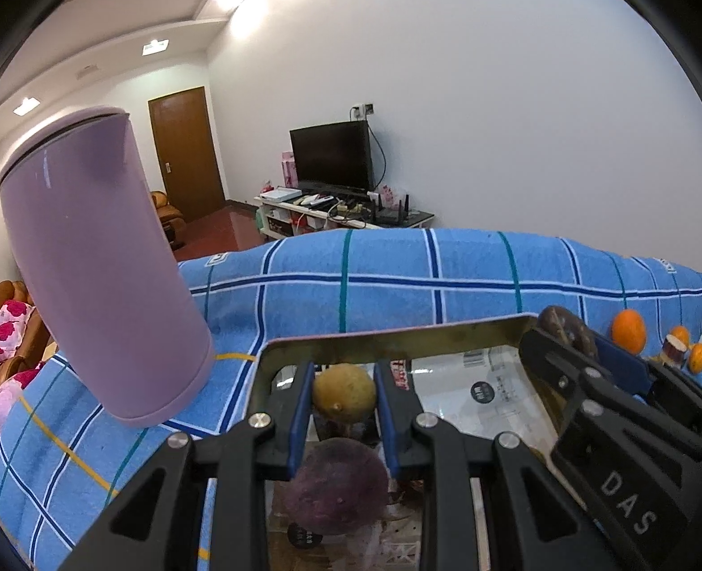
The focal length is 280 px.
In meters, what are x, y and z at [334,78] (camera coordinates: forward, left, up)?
(1.482, 0.099, 1.426)

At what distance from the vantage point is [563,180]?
0.85 meters

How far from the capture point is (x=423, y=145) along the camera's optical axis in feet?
4.30

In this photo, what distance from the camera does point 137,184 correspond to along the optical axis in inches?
5.40

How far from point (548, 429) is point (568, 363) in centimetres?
10.2

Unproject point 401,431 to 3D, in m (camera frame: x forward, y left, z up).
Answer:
(0.071, -0.015, -0.042)

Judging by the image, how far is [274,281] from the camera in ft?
0.81

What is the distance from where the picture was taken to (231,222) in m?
3.19

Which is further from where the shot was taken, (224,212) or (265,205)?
(224,212)

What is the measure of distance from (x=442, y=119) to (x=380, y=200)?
0.57 meters

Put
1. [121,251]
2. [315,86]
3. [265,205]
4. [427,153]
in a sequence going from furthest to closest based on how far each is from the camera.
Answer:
[265,205]
[315,86]
[427,153]
[121,251]

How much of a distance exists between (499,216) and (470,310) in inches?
47.72

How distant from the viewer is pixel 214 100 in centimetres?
296.3

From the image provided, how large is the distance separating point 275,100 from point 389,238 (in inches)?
99.44

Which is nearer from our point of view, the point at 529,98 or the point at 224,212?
the point at 529,98

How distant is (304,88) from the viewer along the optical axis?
5.651ft

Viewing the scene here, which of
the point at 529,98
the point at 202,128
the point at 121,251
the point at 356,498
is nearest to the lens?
the point at 356,498

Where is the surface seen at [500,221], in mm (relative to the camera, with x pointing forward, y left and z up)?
(1186, -741, 326)

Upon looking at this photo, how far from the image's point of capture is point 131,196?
0.13 metres

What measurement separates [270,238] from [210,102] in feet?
9.12

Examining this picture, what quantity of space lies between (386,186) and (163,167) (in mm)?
3438

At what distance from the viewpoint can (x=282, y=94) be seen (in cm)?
191.9

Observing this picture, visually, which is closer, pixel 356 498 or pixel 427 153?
pixel 356 498
